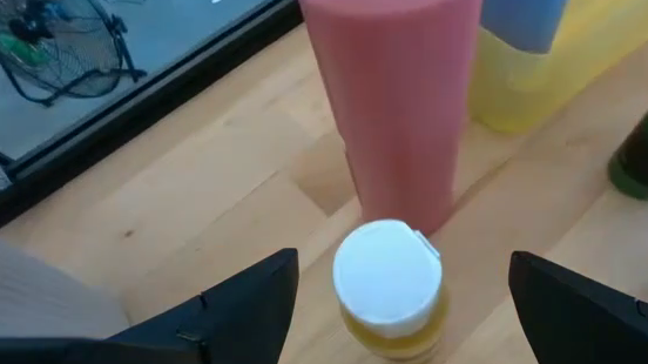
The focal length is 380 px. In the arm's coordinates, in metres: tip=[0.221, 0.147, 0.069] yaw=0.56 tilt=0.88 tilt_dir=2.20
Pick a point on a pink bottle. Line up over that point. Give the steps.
Pink bottle: pixel (392, 91)
Where the gripper would land: (402, 266)
Offset right in the picture ≈ 0.000 m
Offset up in the picture ≈ 0.041 m
Picture right, in the arm's axes = (cos(yaw), sin(yaw)) = (cos(0.56), sin(0.56)) = (0.847, 0.531)
Picture up, in the arm's axes = (-sin(yaw), cos(yaw)) = (-0.531, 0.847)
Move = offset right × picture right + offset up × picture up = 0.000 × (0.847, 0.531) + 0.041 × (-0.531, 0.847) = (-0.022, 0.035) m
Target = tip + move = (0.221, 0.147) + (-0.022, 0.035) = (0.199, 0.182) m
Length of the move = √((-0.022)² + 0.035²) = 0.041 m
Lined up before moving (within 0.02 m)? 0.041 ≥ 0.02, so no
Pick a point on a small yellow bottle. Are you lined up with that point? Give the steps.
Small yellow bottle: pixel (387, 292)
Where the gripper would land: (402, 266)
Offset right in the picture ≈ -0.004 m
Offset up in the picture ≈ -0.012 m
Picture right, in the arm's axes = (cos(yaw), sin(yaw)) = (cos(0.56), sin(0.56)) = (0.847, 0.531)
Picture up, in the arm's axes = (-sin(yaw), cos(yaw)) = (-0.531, 0.847)
Move = offset right × picture right + offset up × picture up = -0.004 × (0.847, 0.531) + (-0.012) × (-0.531, 0.847) = (0.003, -0.012) m
Target = tip + move = (0.221, 0.147) + (0.003, -0.012) = (0.224, 0.135) m
Length of the move = √(0.003² + (-0.012)²) = 0.012 m
Lined up (within 0.02 m)? 0.012 < 0.02, so yes
